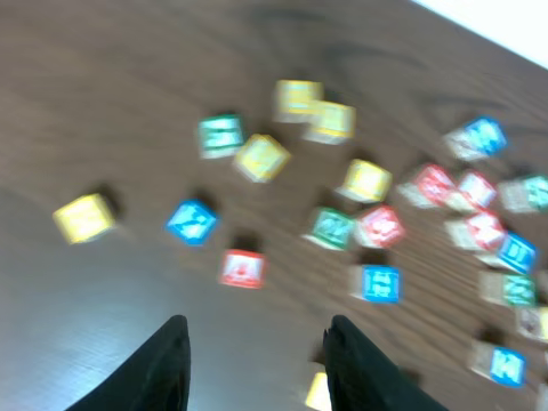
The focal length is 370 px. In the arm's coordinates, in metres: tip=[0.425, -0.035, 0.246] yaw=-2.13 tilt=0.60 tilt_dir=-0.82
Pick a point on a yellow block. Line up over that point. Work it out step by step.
Yellow block: at (368, 177)
Spot straight below the gripper: (204, 275)
Gap right in the picture ≈ 0.144 m
Gap up in the picture ≈ 0.092 m
Picture right, in the arm's axes = (cos(yaw), sin(yaw)) = (cos(-2.13), sin(-2.13)) = (-0.531, -0.848)
Picture up, in the arm's axes = (-sin(yaw), cos(yaw)) = (0.848, -0.531)
Move = gap right × picture right + gap up × picture up = 0.144 × (-0.531, -0.848) + 0.092 × (0.848, -0.531) = (0.002, -0.171) m
New position = tip + move = (0.425, -0.035) + (0.002, -0.171) = (0.427, -0.206) m
Distance to move = √(0.002² + (-0.171)²) = 0.171 m
Lined up to begin with (within 0.02 m)? 0.171 ≥ 0.02, so no
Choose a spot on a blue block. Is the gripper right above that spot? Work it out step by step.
Blue block: at (192, 222)
Spot straight below the gripper: (204, 275)
Gap right in the picture ≈ -0.013 m
Gap up in the picture ≈ 0.047 m
Picture right, in the arm's axes = (cos(yaw), sin(yaw)) = (cos(-2.13), sin(-2.13)) = (-0.531, -0.848)
Picture up, in the arm's axes = (-sin(yaw), cos(yaw)) = (0.848, -0.531)
Move = gap right × picture right + gap up × picture up = -0.013 × (-0.531, -0.848) + 0.047 × (0.848, -0.531) = (0.047, -0.014) m
New position = tip + move = (0.425, -0.035) + (0.047, -0.014) = (0.472, -0.049) m
Distance to move = √(0.047² + (-0.014)²) = 0.049 m
Lined up (within 0.02 m)? 0.049 ≥ 0.02, so no
